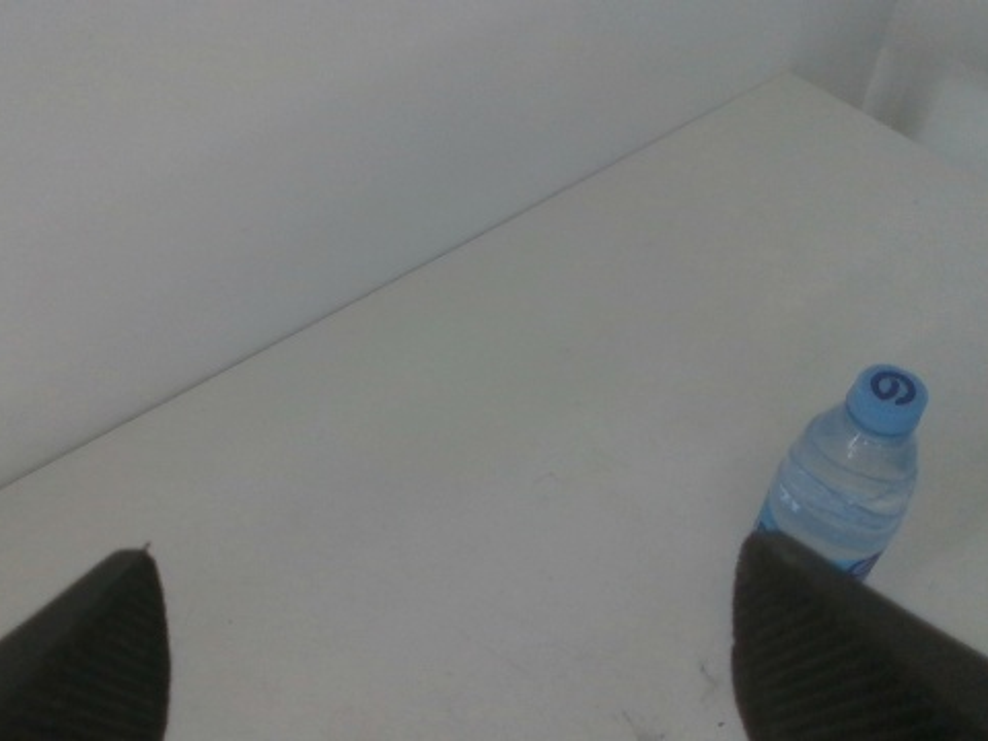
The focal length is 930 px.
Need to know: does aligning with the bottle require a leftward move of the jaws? No.
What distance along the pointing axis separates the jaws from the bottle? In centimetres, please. 29.8 cm.
